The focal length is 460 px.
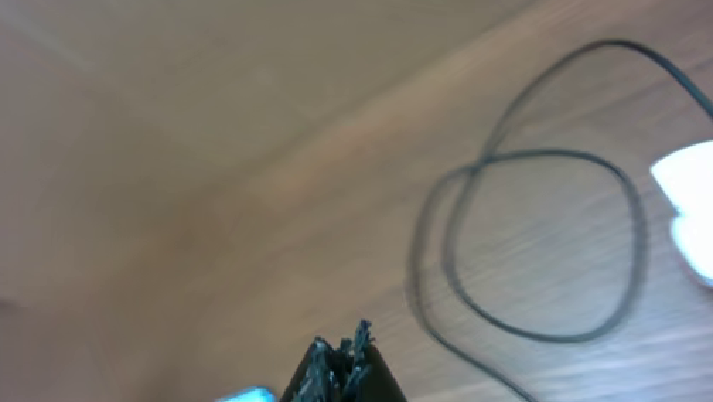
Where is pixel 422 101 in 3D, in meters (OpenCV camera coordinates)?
(0.080, -0.122, 0.560)

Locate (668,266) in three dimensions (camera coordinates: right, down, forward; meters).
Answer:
(0.241, 0.051, 0.354)

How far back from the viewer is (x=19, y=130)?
1.928 feet

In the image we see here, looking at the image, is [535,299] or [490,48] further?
[490,48]

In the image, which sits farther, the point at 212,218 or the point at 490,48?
the point at 212,218

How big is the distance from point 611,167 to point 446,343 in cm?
21.6

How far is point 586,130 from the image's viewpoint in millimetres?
433

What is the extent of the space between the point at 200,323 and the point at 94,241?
33.9 cm

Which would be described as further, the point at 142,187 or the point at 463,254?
the point at 142,187

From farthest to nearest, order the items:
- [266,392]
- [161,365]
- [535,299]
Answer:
[161,365] > [266,392] > [535,299]

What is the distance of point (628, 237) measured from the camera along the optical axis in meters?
0.377

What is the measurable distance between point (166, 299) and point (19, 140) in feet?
0.954

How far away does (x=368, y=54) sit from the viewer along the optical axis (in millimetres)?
558

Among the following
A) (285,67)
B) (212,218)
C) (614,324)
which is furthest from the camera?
(212,218)

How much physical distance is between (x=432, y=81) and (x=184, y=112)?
32.2 centimetres

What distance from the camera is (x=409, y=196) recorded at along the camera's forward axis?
1.684ft

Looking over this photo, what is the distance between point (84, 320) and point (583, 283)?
2.547 feet

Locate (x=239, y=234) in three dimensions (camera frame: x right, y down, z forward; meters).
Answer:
(-0.164, 0.047, 0.645)

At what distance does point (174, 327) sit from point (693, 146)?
2.081ft

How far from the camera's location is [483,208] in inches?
18.06

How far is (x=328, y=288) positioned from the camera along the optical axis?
1.717 feet

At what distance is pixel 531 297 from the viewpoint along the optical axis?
40.0 cm

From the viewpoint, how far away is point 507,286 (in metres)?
0.415
